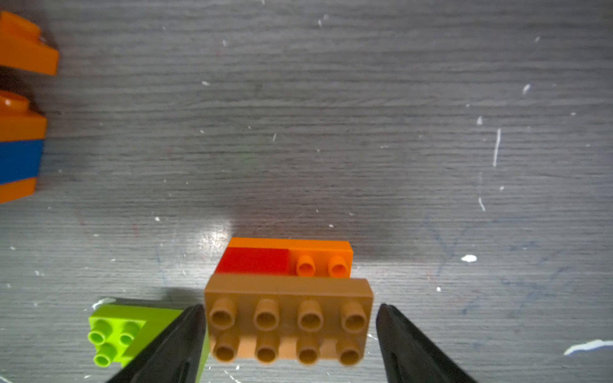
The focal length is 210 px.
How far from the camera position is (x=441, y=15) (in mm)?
84

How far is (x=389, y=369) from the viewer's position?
90 mm

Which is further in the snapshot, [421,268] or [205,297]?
[421,268]

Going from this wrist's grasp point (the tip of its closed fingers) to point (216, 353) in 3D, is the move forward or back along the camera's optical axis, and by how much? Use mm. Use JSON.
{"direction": "back", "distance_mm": 17}

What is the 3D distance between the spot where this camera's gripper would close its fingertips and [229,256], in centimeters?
4.0

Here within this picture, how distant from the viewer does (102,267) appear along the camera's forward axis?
0.392ft

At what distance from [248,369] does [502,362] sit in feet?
0.531

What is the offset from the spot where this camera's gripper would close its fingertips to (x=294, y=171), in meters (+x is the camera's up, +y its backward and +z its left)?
(0.060, -0.007, 0.002)

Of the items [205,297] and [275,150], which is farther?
[275,150]

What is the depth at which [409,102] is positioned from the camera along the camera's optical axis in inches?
3.67

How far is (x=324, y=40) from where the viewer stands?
0.087m

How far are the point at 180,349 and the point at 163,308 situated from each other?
6.9 centimetres

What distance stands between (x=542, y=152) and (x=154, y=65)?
0.577 feet

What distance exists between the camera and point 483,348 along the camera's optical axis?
0.431ft

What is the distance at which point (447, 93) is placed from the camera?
0.092 m

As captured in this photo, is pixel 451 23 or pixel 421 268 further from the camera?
pixel 421 268

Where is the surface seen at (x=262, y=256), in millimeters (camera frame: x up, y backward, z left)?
(-28, -100, 16)

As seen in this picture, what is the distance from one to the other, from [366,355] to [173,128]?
16.3 centimetres

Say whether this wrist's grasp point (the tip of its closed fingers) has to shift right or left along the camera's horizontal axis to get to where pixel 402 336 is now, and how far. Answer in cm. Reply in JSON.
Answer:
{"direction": "right", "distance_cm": 3.9}

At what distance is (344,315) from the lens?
7.9 cm

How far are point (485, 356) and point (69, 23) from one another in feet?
0.873

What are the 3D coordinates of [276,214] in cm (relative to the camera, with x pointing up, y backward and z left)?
(-1.0, -10.9, 1.1)

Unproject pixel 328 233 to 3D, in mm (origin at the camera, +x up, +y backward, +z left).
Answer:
(-20, -112, -16)

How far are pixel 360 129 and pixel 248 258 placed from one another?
2.93 inches

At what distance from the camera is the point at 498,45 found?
8.7 centimetres
